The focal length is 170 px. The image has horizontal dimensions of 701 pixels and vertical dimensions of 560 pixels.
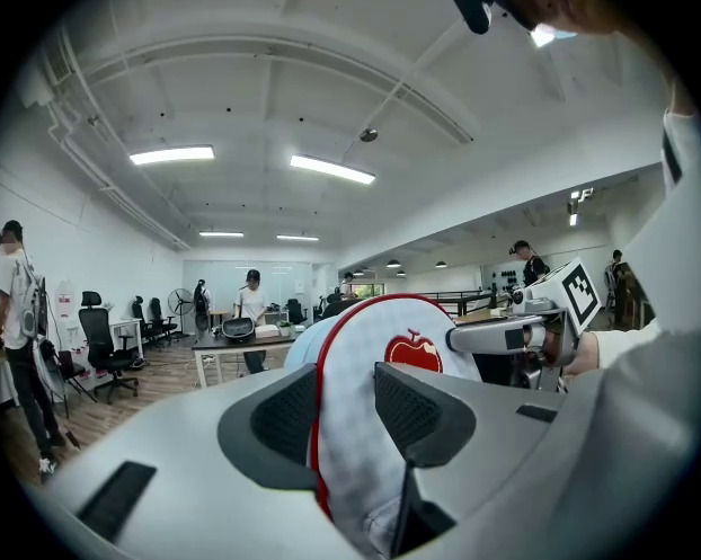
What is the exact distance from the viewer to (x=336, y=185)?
3.706m

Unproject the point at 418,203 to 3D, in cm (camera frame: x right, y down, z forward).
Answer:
(138.3, -155.8, 314.6)

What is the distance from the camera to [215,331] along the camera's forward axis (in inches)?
59.31

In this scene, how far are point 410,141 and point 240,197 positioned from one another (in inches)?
162.94

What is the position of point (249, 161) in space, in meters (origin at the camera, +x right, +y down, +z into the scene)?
(-1.940, -2.287, 2.596)

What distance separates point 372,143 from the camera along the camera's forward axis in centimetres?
244.0

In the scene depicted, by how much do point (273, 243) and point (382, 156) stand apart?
4.499 meters

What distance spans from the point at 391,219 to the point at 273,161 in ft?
9.381

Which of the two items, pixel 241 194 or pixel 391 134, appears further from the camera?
pixel 241 194

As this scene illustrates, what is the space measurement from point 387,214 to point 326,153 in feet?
6.677

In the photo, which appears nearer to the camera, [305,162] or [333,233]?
[305,162]

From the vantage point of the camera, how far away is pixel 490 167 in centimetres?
180.8

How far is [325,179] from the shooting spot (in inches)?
137.89

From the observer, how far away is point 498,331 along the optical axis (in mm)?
125

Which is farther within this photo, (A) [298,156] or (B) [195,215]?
(B) [195,215]

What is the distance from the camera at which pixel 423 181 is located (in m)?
2.964

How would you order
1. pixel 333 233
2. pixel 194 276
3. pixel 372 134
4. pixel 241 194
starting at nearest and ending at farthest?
pixel 372 134
pixel 241 194
pixel 194 276
pixel 333 233

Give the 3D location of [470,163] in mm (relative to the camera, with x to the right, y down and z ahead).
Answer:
(1919, -1856, 2069)

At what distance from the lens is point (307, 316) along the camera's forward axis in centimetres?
577.4

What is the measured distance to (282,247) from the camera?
5723 mm

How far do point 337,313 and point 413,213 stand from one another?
3.240 metres

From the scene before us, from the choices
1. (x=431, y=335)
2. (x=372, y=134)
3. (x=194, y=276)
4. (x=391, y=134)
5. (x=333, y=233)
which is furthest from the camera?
(x=333, y=233)

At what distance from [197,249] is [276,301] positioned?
3180mm
